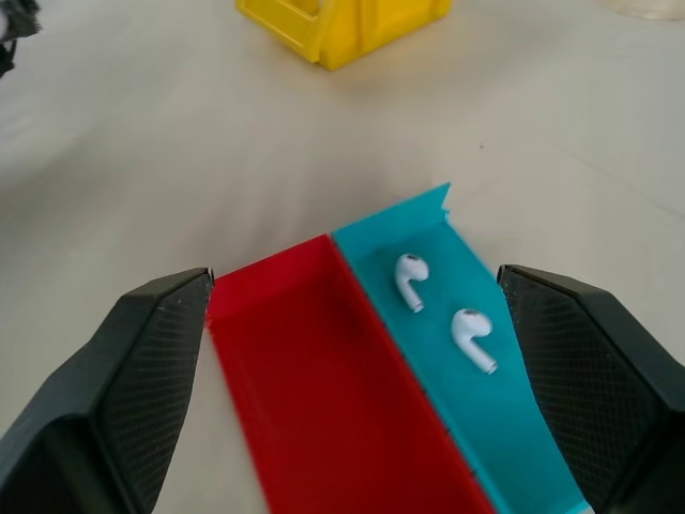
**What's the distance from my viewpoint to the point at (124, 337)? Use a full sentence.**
The point at (124, 337) has a depth from the camera of 2.5in.

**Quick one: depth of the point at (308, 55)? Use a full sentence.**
From the viewpoint of this photo, the point at (308, 55) is 13.7in away.

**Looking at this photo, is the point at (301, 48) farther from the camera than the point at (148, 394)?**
yep

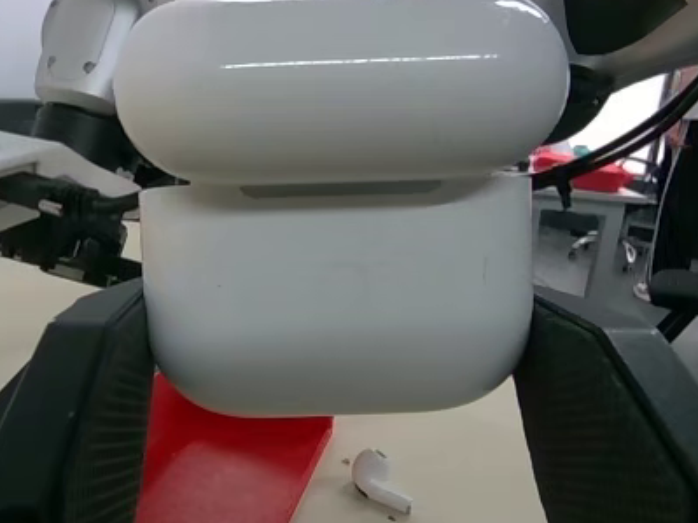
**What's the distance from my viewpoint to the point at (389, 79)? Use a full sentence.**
The point at (389, 79) has a depth from the camera of 2.9in.

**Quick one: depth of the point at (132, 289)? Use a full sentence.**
From the viewpoint of this photo, the point at (132, 289) is 3.6in away.

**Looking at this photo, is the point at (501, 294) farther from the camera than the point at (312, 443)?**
nope

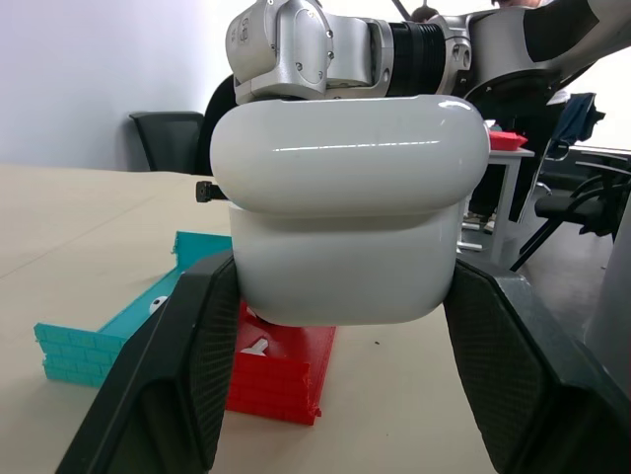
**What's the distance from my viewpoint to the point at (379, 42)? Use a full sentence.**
The point at (379, 42) has a depth from the camera of 9.7in.

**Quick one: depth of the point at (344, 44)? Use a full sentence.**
From the viewpoint of this photo, the point at (344, 44) is 9.3in away.

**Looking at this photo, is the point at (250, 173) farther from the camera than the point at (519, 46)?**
nope

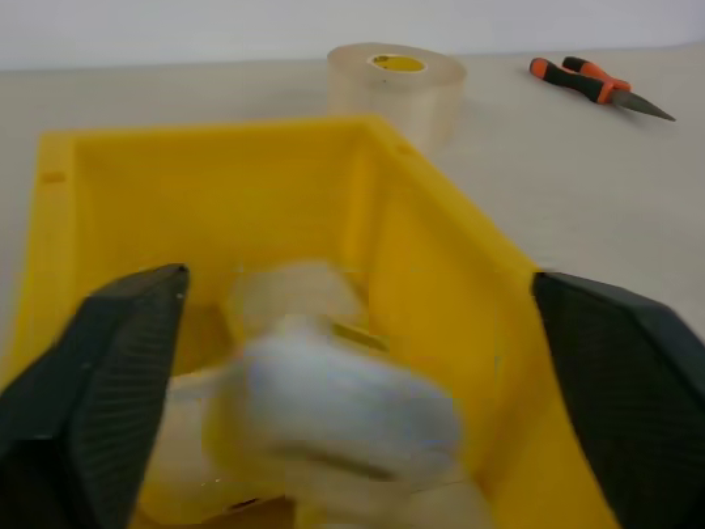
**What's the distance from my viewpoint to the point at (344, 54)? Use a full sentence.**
The point at (344, 54) has a depth from the camera of 14.9in.

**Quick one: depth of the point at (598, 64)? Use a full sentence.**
From the viewpoint of this photo, the point at (598, 64) is 23.3in away.

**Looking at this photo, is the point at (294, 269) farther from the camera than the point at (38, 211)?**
yep

